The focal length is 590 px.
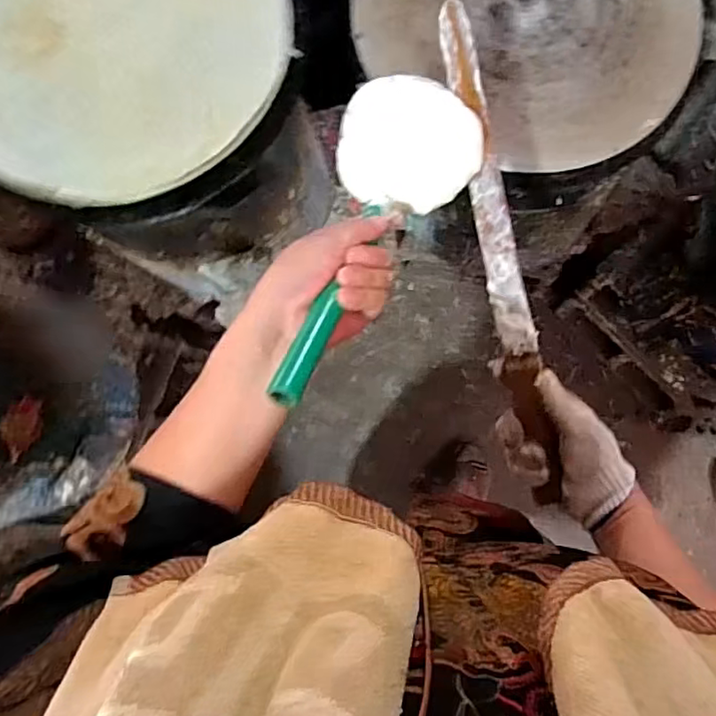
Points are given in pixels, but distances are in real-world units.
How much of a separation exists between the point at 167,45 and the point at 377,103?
0.301m

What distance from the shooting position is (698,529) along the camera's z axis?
1216mm

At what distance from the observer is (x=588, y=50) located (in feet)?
1.999

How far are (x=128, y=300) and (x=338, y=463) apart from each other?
1.901 ft

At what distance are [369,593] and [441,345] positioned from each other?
1.158 metres

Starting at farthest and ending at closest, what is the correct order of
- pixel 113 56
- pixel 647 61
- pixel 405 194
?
1. pixel 113 56
2. pixel 647 61
3. pixel 405 194

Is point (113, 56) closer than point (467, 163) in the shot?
No

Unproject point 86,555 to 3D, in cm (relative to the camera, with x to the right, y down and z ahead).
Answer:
(-14.9, 11.3, 36.5)

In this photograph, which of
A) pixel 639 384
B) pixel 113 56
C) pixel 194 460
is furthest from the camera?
pixel 639 384

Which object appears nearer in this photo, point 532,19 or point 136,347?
point 532,19

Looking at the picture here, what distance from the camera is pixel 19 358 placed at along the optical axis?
2.551ft

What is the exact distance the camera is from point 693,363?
2.611 ft

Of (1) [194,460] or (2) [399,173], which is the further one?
(2) [399,173]

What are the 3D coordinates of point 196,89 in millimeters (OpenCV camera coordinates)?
(-163, -285, 668)

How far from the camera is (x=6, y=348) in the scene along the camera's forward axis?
0.759m

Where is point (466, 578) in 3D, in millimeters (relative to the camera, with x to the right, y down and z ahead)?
(61, 118, 310)

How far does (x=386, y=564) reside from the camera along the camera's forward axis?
0.836 ft

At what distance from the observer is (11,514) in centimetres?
86.9

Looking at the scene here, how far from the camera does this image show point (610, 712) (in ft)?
0.549

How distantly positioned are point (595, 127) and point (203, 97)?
0.419 metres

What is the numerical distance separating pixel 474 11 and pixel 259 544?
60.5cm

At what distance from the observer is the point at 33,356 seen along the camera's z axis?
80.3cm

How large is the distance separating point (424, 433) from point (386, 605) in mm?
1143
